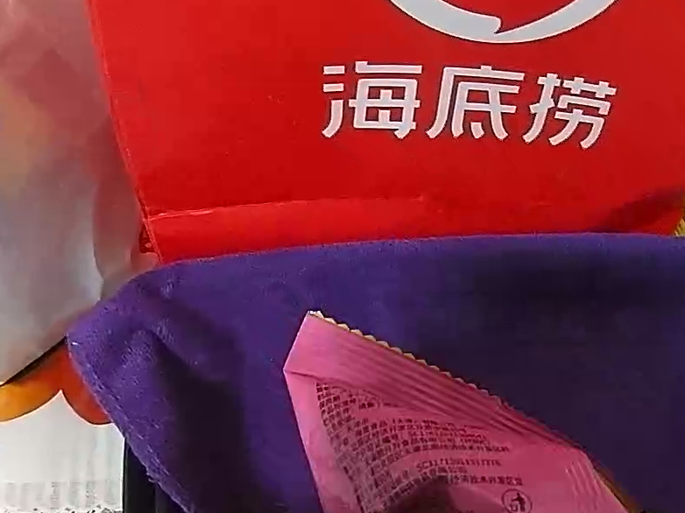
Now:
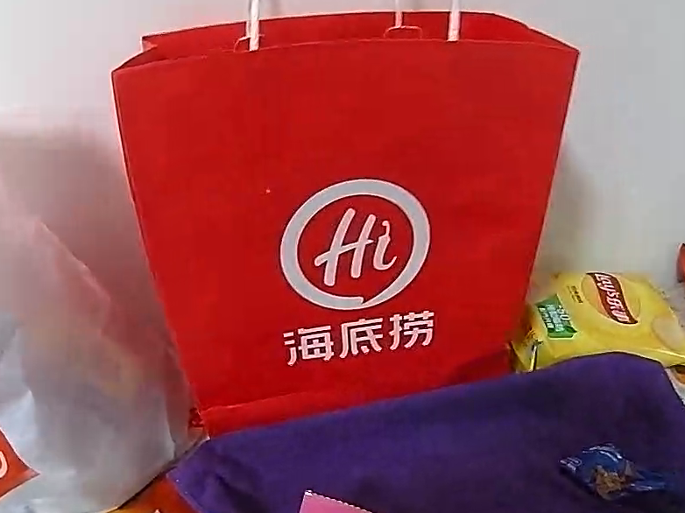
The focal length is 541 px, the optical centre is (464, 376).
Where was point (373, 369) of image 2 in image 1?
[478, 176]
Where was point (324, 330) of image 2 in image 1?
[408, 73]
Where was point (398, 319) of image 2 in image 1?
[551, 85]
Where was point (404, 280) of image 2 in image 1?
[586, 8]
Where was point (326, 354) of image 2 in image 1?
[400, 126]
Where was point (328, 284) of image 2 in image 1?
out of view
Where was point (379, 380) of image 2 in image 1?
[483, 199]
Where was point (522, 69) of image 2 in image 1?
out of view
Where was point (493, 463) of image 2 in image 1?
[650, 376]
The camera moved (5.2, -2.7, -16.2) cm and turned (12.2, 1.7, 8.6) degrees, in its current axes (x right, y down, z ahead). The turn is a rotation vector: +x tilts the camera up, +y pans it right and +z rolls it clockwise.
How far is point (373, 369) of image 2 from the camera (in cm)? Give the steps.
In image 1: (478, 176)
Lens distortion: too large to triangulate
Depth by eye ~ 35.2 cm
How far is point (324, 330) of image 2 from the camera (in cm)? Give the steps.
In image 1: (408, 73)
Lens distortion: too large to triangulate
Depth by eye ~ 31.8 cm
